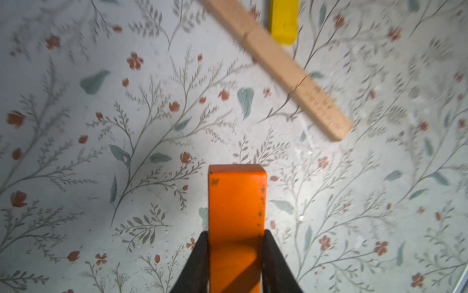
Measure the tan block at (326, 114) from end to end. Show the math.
Real size: about 7.3 cm
Endpoints: (299, 85), (346, 135)
Size in pixels = sqrt((346 - 299)^2 + (135 - 85)^2) = 69 px
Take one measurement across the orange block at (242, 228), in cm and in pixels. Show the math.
Real size: about 2.4 cm
Endpoints: (208, 228), (264, 228)
Size in pixels = 264 - 208 = 56 px
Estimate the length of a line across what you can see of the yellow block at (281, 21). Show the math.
Real size: about 3.1 cm
Endpoints: (269, 21), (297, 22)
Size in pixels = sqrt((297 - 269)^2 + (22 - 21)^2) = 28 px
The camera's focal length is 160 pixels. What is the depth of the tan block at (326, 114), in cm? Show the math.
Distance = focal length * real size / size in pixels = 160 * 7.3 / 69 = 16.9 cm
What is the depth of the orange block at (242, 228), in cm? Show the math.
Distance = focal length * real size / size in pixels = 160 * 2.4 / 56 = 6.9 cm
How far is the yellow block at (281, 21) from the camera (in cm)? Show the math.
Distance = focal length * real size / size in pixels = 160 * 3.1 / 28 = 17.7 cm
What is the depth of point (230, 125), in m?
0.18
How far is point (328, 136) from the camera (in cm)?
19.2
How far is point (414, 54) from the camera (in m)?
0.21
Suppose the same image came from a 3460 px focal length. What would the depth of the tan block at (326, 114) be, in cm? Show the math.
Distance = focal length * real size / size in pixels = 3460 * 7.3 / 69 = 366.1 cm
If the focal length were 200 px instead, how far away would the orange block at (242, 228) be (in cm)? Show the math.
Distance = focal length * real size / size in pixels = 200 * 2.4 / 56 = 8.6 cm
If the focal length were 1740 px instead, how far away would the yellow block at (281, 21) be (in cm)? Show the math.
Distance = focal length * real size / size in pixels = 1740 * 3.1 / 28 = 192.6 cm
